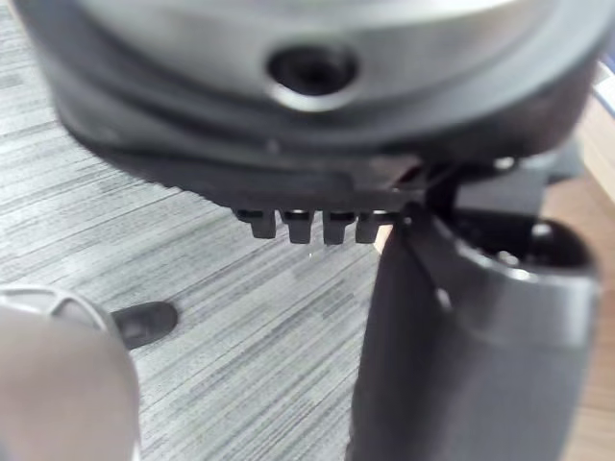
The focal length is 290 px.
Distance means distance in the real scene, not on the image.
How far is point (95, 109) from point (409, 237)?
6.4cm

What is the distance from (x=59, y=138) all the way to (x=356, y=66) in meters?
0.762

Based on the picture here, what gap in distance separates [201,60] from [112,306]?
1.996ft

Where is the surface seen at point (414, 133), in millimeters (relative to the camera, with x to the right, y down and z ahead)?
(17, -20, 51)

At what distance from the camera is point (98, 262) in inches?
20.83

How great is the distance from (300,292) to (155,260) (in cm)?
30.1

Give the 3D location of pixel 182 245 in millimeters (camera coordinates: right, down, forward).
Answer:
(-284, -3, 586)

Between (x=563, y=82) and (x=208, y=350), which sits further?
(x=208, y=350)

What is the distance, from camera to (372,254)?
2.416ft

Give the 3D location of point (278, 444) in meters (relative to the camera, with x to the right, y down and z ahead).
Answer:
(-0.082, 0.381, 0.554)

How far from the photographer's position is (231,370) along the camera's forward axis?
0.558 metres

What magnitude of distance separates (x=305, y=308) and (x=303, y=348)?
3.27 inches

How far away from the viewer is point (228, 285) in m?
0.596

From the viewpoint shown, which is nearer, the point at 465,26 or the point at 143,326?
the point at 465,26

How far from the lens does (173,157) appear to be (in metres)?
0.057

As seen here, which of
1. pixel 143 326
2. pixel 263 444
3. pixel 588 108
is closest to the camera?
pixel 588 108

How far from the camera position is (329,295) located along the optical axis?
66.8cm

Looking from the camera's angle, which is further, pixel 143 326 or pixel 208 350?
pixel 208 350

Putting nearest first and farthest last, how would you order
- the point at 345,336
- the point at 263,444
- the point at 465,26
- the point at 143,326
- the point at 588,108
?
the point at 465,26, the point at 588,108, the point at 143,326, the point at 263,444, the point at 345,336

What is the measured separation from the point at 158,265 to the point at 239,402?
31.0cm

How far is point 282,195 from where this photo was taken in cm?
7.3

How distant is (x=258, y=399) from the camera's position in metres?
0.562

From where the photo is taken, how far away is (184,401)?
1.704 feet
